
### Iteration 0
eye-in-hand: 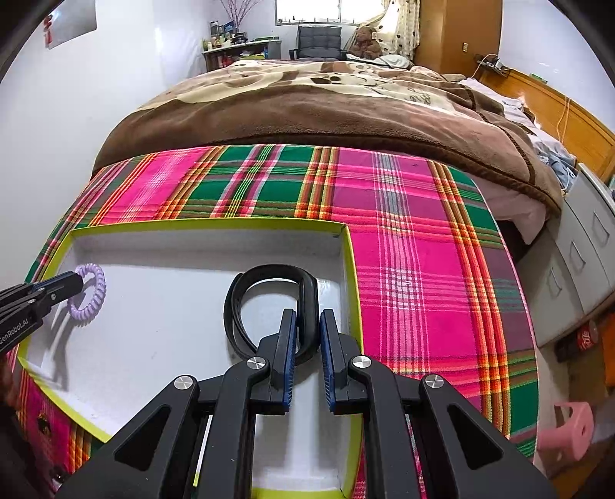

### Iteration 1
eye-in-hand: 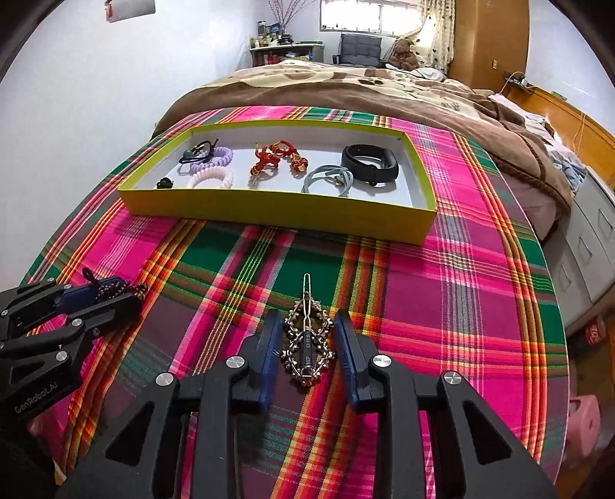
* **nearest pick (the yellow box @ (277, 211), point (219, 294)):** point (219, 294)
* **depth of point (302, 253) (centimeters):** 15.8
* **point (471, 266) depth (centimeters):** 14.7
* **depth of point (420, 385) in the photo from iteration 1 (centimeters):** 6.7
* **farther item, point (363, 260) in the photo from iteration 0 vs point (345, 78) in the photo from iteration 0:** point (345, 78) in the photo from iteration 0
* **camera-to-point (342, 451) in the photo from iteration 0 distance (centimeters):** 9.1
